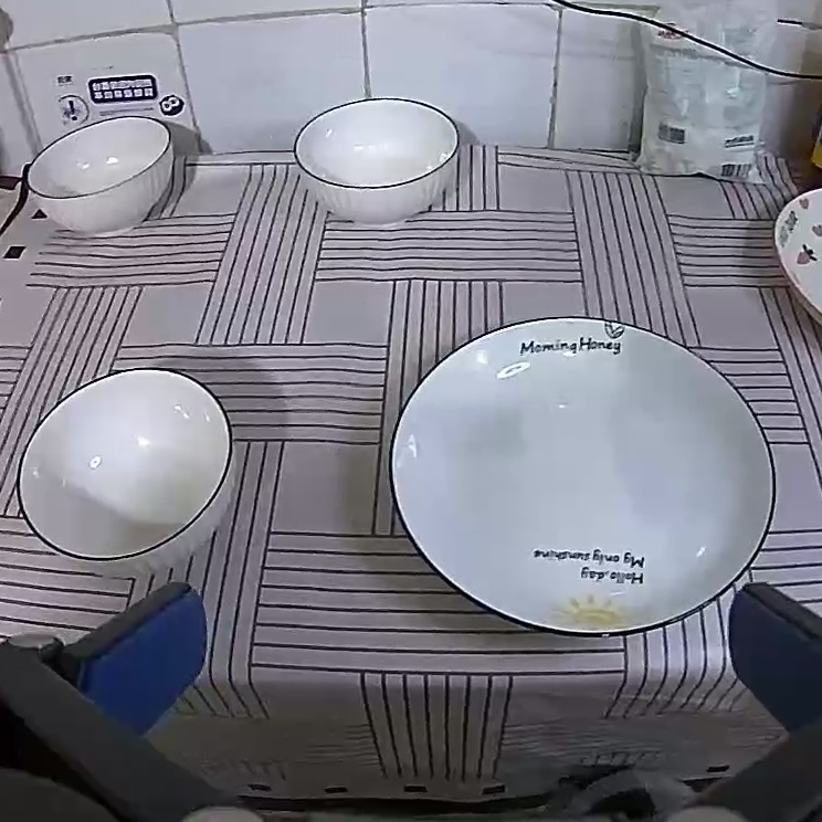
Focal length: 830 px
**Between the white plate at (580, 471) and the bowl at (378, 161), which is tinier in actual size? Format: JSON**
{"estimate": "bowl"}

**Which way across the photo must the bowl at (378, 161) be dragged so that it reaches the white plate at (580, 471)? Answer right or left. Format: JSON**
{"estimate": "right"}

**On the screen, to get to the white plate at (580, 471), which vertical direction does the bowl at (378, 161) need to take? Format: JSON**
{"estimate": "down"}

